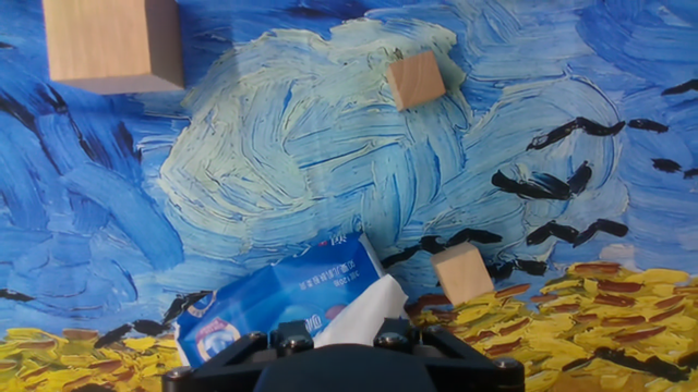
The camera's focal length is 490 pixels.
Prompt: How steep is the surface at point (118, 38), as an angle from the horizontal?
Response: 1 deg.

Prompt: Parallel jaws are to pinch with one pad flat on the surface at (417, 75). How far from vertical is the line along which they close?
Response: 2 deg.

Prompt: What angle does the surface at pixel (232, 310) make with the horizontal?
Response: 15 deg.

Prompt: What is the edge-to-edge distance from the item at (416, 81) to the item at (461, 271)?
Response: 3.8 inches.

